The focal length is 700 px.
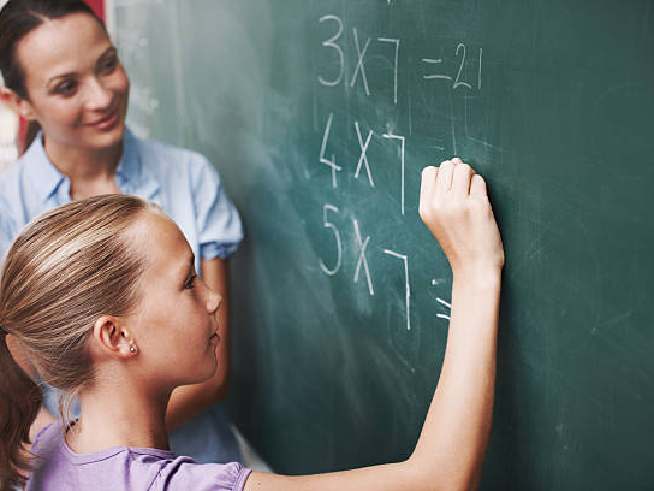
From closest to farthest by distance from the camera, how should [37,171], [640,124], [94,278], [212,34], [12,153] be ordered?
1. [640,124]
2. [94,278]
3. [37,171]
4. [212,34]
5. [12,153]

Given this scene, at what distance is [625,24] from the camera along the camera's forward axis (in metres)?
0.83

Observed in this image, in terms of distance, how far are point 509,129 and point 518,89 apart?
60 mm

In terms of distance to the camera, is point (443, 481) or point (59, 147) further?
point (59, 147)

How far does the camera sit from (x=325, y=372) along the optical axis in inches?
68.6

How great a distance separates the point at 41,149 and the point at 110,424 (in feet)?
2.55

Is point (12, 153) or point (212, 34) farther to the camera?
point (12, 153)

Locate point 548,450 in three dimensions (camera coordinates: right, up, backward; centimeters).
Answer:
(34, -32, -108)

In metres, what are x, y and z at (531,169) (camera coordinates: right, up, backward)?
(0.29, 0.11, -1.00)

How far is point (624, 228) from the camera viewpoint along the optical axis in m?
0.89

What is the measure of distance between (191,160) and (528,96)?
36.4 inches

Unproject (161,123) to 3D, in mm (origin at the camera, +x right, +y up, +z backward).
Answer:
(-629, 464, -2640)

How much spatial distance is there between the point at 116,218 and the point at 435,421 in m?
0.56

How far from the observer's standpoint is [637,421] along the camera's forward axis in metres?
0.93

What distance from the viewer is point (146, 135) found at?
2.85m

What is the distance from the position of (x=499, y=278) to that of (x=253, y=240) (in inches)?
41.7

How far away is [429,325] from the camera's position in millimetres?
1290

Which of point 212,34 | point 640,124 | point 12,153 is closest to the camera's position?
point 640,124

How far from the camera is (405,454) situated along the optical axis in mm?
1465

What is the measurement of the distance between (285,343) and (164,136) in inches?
44.1

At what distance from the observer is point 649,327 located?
0.88 m

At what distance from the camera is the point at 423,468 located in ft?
3.10

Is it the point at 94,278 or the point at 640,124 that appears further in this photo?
the point at 94,278
